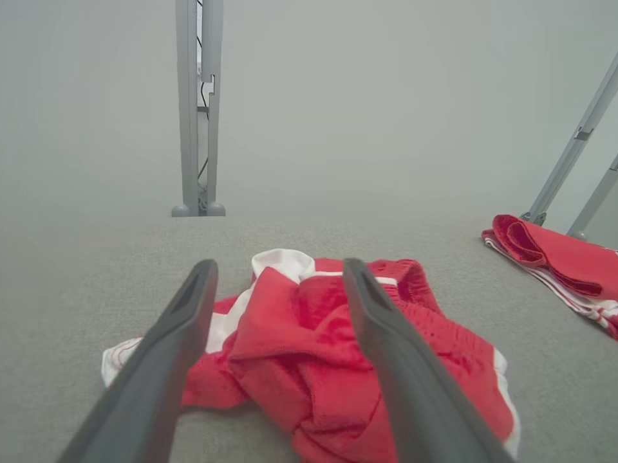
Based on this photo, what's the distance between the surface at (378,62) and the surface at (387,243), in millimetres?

439

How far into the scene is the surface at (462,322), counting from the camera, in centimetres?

28.4

